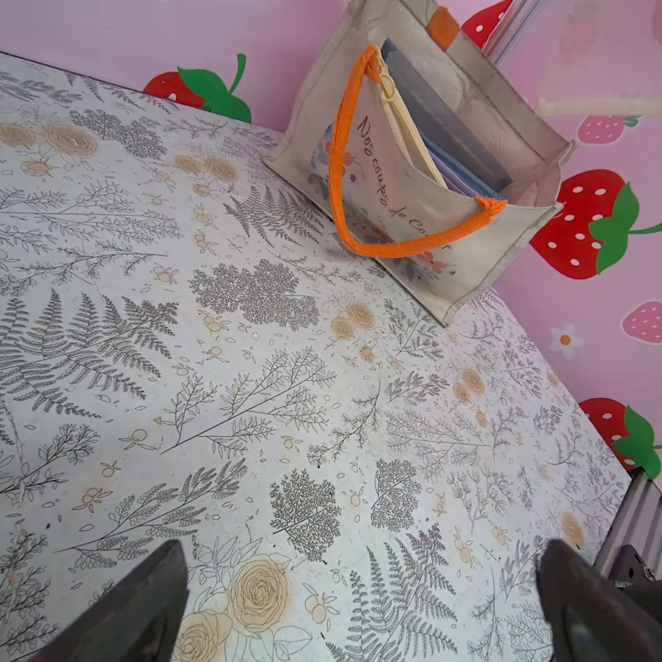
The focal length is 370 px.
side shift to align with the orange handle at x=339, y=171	Left 3.2 cm
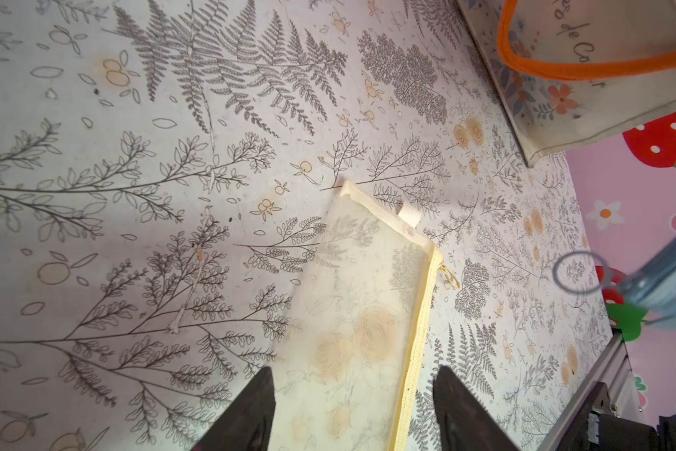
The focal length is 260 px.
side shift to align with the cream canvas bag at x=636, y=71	Right 25.9 cm
